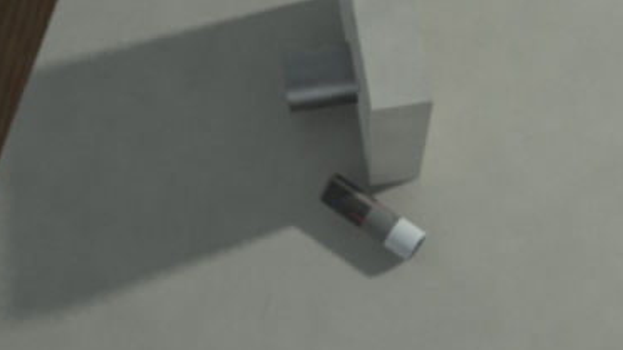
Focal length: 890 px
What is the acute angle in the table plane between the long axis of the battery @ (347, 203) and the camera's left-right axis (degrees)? 36°.
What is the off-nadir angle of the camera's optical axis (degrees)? 17°.
